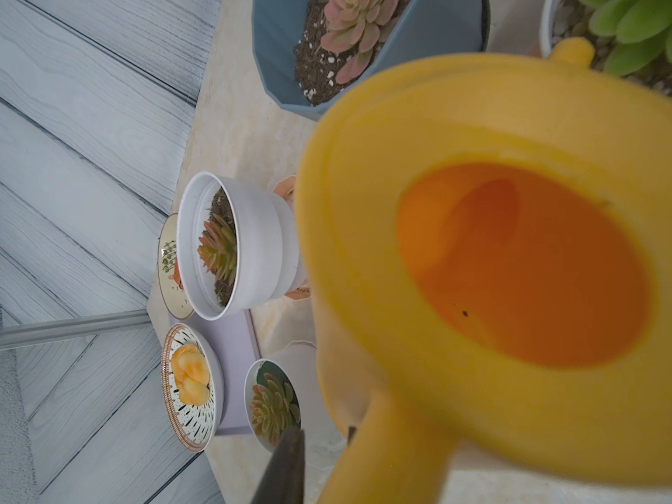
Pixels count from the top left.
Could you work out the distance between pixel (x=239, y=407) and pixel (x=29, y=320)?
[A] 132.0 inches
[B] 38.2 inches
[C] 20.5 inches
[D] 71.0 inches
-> [C] 20.5 inches
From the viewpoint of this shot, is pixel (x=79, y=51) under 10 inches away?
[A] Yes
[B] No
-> [B] No
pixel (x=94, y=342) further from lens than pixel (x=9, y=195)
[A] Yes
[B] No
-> [A] Yes
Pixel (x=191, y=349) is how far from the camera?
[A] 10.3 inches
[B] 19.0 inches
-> [B] 19.0 inches
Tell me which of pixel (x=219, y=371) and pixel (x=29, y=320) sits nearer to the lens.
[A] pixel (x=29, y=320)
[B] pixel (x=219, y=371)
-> [B] pixel (x=219, y=371)
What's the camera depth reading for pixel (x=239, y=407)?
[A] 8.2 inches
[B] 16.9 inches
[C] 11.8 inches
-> [B] 16.9 inches
